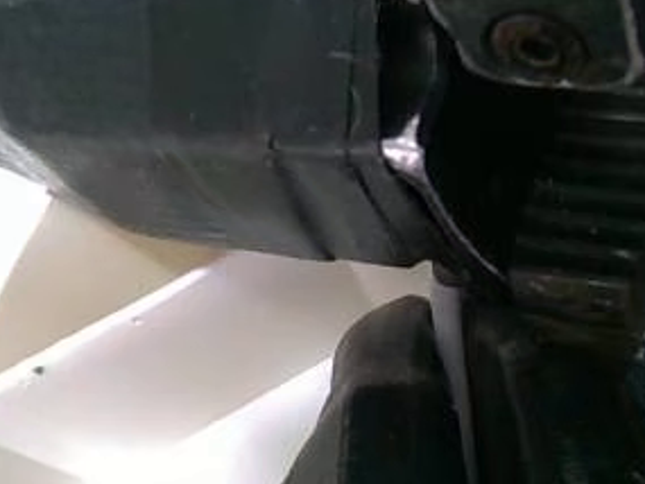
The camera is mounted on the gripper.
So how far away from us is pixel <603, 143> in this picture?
Approximately 7.5 cm.
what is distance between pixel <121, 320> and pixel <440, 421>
Just about 5.5 cm.
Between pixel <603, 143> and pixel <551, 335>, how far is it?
Just about 1.7 cm.
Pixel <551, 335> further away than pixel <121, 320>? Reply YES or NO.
NO
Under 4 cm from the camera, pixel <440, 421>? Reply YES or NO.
NO
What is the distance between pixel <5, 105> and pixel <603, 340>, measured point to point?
Estimated: 5.0 cm.
